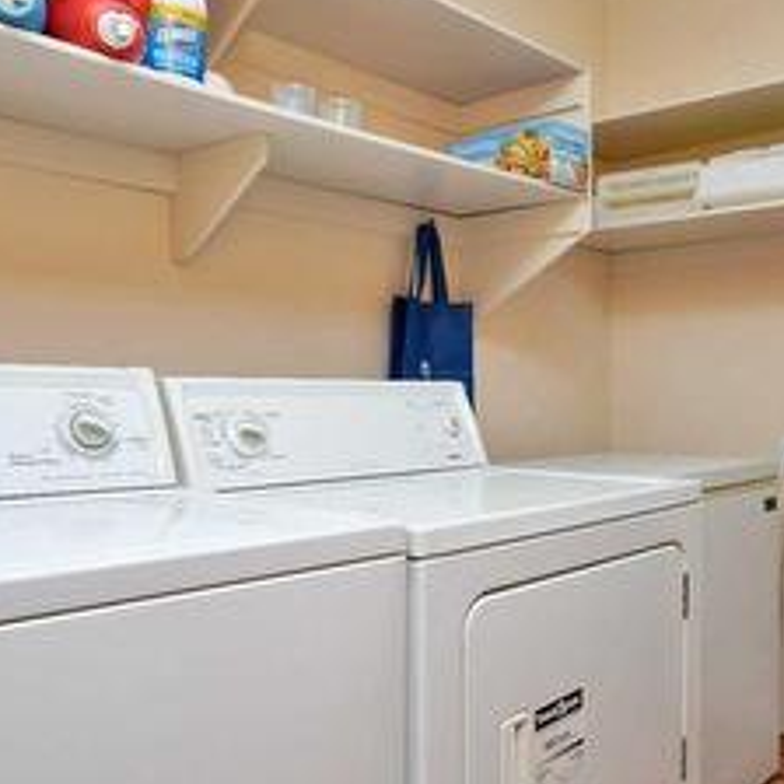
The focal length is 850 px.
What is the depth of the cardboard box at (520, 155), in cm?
226.9
